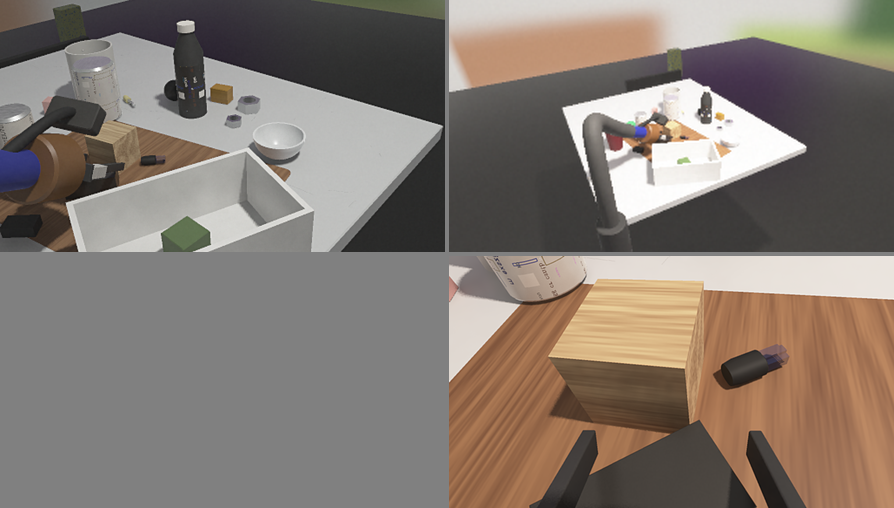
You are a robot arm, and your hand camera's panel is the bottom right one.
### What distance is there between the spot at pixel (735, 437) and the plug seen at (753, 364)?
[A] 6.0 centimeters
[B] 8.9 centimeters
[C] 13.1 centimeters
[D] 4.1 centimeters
[D] 4.1 centimeters

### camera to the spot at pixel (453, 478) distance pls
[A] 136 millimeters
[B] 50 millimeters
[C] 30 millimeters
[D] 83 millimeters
[A] 136 millimeters

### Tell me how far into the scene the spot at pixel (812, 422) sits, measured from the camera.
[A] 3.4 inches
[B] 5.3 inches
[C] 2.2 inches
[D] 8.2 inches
[B] 5.3 inches

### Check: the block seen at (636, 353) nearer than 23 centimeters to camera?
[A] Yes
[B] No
[A] Yes

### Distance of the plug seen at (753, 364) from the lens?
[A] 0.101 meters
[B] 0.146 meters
[B] 0.146 meters

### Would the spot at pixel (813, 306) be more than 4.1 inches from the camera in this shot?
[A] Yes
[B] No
[A] Yes

